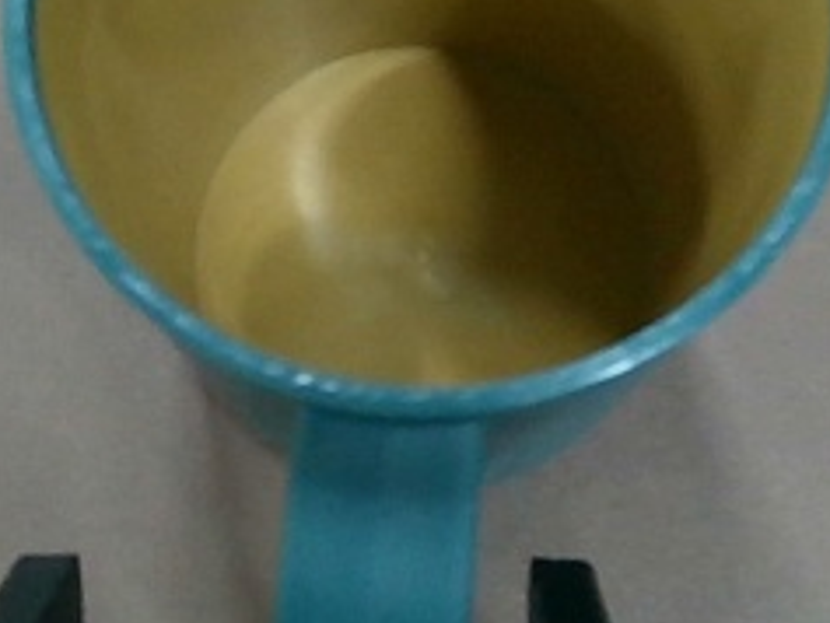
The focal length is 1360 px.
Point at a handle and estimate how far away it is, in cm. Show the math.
Location: (386, 498)
Edges: (283, 558), (475, 571)
Apparent span = sqrt((475 - 283)**2 + (571 - 558)**2) = 192 px
True span ~ 1.8 cm
Depth = focal length * true span / apparent span = 1360 * 1.8 / 192 = 12.8 cm
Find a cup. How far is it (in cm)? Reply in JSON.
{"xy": [432, 1], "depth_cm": 21.3}
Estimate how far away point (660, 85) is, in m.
0.19
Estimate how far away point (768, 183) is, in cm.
14.1
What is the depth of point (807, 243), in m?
0.22
